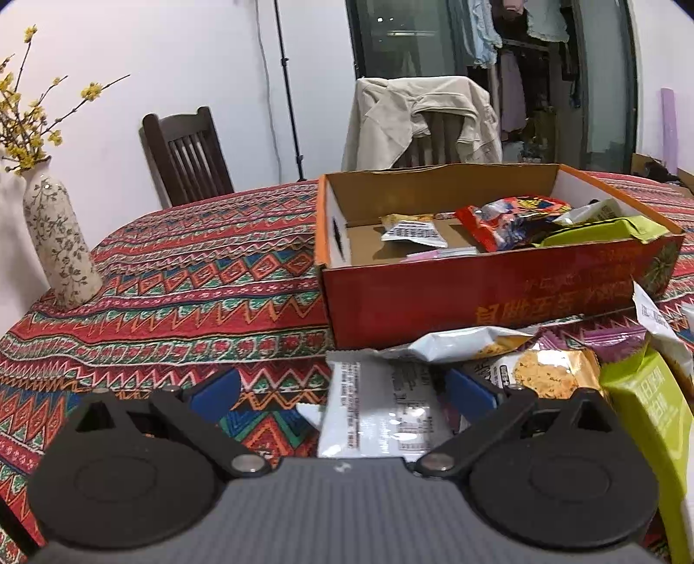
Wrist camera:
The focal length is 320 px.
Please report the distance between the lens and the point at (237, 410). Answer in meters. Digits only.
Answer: 0.180
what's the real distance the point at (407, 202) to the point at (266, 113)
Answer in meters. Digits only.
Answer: 1.468
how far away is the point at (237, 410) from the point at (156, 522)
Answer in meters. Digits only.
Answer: 0.152
